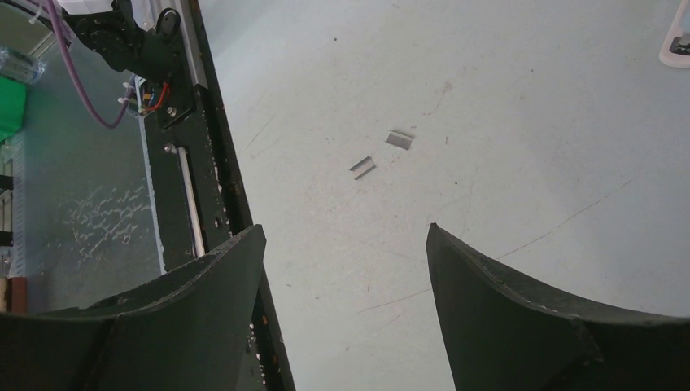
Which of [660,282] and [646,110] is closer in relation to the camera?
[660,282]

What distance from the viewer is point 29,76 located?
0.747 m

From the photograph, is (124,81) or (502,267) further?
(124,81)

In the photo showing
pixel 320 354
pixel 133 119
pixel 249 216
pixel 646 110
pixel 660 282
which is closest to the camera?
pixel 660 282

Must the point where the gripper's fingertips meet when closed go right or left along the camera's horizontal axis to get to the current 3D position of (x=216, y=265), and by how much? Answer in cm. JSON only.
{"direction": "left", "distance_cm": 3.5}

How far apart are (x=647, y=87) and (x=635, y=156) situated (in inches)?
2.30

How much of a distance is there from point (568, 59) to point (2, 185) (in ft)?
3.204

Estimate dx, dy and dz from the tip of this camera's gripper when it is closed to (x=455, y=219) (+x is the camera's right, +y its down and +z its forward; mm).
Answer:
(101, 5, 176)

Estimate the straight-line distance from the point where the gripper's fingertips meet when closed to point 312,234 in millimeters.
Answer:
243

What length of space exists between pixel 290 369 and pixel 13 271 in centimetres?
61.6

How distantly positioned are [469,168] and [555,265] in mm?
108

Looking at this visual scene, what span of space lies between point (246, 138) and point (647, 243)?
0.422 metres

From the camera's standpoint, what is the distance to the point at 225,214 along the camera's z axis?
0.445m

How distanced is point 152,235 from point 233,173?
0.496ft

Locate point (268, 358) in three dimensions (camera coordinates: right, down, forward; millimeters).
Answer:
(-89, 180, 388)

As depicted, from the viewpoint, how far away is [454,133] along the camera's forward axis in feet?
1.118

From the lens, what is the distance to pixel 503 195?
1.022ft

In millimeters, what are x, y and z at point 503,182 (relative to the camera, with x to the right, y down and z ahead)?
(139, -11, 313)

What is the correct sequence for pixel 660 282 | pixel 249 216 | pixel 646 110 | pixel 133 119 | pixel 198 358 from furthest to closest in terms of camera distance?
pixel 133 119
pixel 249 216
pixel 646 110
pixel 660 282
pixel 198 358

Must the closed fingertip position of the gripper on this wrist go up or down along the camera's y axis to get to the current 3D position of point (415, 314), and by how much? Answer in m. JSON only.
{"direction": "down", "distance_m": 0.093}

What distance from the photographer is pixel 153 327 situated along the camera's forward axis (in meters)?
0.065

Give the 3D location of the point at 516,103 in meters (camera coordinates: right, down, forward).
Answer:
(0.155, -0.085, 0.322)

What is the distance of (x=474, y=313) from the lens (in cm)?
9.5

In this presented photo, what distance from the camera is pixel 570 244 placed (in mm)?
283

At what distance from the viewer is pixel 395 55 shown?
38.5 cm

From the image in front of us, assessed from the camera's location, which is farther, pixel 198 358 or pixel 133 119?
pixel 133 119

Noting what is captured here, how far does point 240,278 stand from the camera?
117 millimetres
